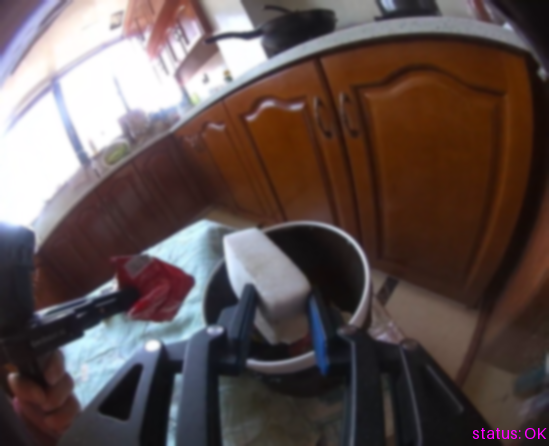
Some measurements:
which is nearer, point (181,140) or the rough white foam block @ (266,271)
Pretty sure it's the rough white foam block @ (266,271).
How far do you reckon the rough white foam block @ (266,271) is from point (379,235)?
About 57.0 centimetres apart.
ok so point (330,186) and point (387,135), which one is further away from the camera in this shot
Point (330,186), I'd say.
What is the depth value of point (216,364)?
Close to 6.5 centimetres.
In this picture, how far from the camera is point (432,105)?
That's 25.4 centimetres.
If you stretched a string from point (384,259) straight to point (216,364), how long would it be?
Looks like 69.7 centimetres.
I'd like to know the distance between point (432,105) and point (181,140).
It comes to 142.8 centimetres.
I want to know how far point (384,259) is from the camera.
I'd say 65.0 centimetres.
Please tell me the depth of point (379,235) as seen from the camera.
It's roughly 60.0 centimetres from the lens.
